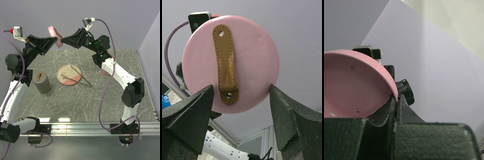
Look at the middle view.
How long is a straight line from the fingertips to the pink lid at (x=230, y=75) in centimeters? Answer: The pink lid at (x=230, y=75) is 2.1 centimetres away.
